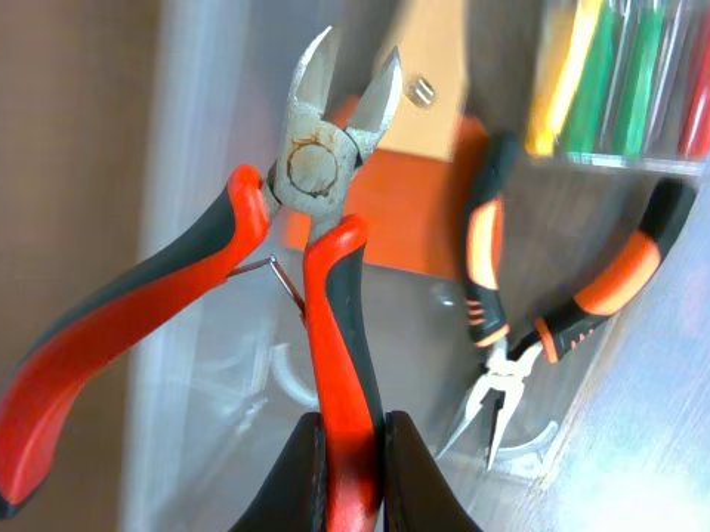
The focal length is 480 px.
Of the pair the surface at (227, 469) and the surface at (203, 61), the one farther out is the surface at (227, 469).
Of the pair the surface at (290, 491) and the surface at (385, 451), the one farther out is the surface at (385, 451).
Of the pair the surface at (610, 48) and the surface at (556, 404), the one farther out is the surface at (556, 404).
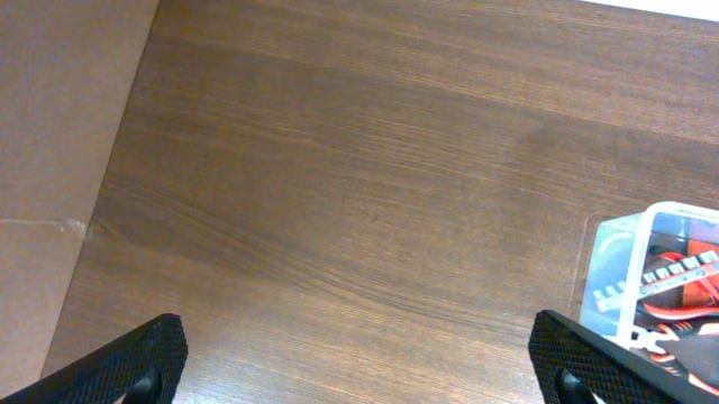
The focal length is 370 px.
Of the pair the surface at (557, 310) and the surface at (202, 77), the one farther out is the surface at (202, 77).
